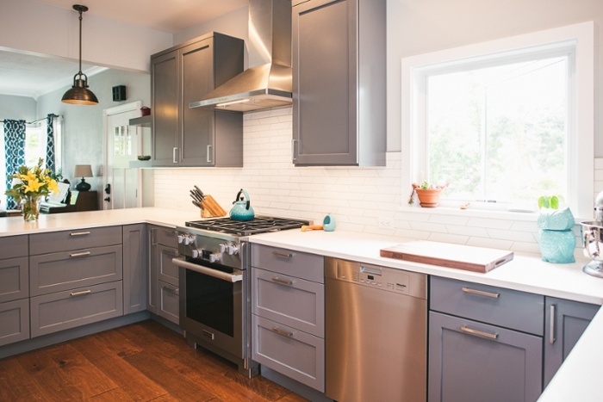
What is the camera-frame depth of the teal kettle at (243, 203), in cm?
347.5
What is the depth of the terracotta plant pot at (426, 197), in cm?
273.8
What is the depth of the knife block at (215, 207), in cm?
385.7
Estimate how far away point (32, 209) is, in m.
3.613
